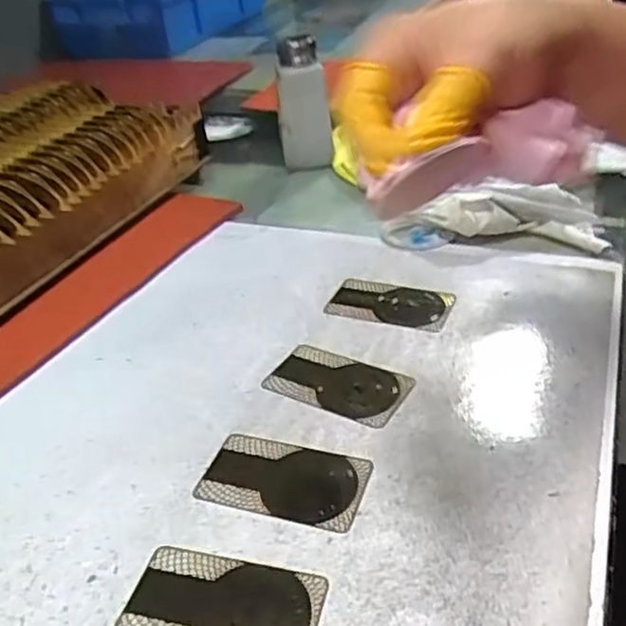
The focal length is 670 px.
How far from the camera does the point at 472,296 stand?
18.93 inches

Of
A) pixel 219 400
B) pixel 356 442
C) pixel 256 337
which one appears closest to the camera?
pixel 356 442

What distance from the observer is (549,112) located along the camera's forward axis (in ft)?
0.908

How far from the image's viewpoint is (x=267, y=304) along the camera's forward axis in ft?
1.658

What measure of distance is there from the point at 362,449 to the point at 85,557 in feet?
0.496

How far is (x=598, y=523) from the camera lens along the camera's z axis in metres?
0.312

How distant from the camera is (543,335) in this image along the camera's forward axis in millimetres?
431

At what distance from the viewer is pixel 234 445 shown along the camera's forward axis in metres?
0.380

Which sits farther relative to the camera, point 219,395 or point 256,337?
point 256,337

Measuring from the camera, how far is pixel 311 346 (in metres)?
0.453

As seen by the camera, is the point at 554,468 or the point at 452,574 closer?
the point at 452,574

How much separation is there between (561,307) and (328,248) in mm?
198

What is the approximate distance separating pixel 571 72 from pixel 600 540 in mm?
207

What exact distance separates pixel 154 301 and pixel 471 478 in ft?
0.918

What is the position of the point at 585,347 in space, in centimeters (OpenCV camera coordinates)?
(16.9, 2.1, 41.4)

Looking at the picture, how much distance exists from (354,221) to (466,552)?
14.04 inches

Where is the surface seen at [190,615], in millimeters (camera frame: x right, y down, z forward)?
(-54, 132, 293)

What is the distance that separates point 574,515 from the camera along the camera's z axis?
0.318 meters

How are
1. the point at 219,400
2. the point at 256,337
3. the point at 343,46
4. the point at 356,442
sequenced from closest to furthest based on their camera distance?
the point at 356,442 → the point at 219,400 → the point at 256,337 → the point at 343,46

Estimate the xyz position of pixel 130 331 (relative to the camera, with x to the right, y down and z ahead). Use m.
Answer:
(-0.130, 0.013, 0.478)

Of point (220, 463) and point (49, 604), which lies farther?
point (220, 463)

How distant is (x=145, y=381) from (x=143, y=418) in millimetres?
35

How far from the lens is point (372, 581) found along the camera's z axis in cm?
30.0
